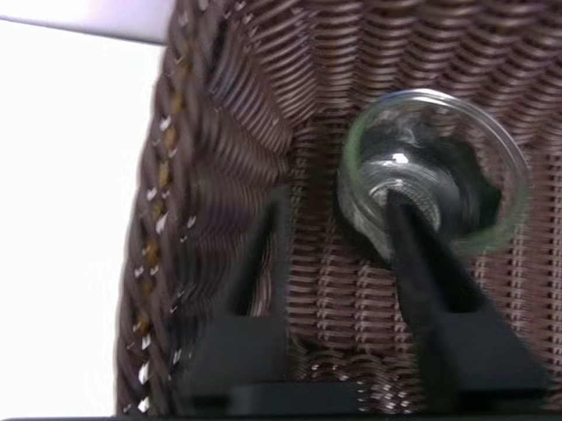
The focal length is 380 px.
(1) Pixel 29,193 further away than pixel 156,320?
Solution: Yep.
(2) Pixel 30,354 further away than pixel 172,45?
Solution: Yep.
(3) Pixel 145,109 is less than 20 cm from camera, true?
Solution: Nope.
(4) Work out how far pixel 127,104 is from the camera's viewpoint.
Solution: 23.7 cm from the camera.
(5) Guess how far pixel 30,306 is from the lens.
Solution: 22.7 cm.
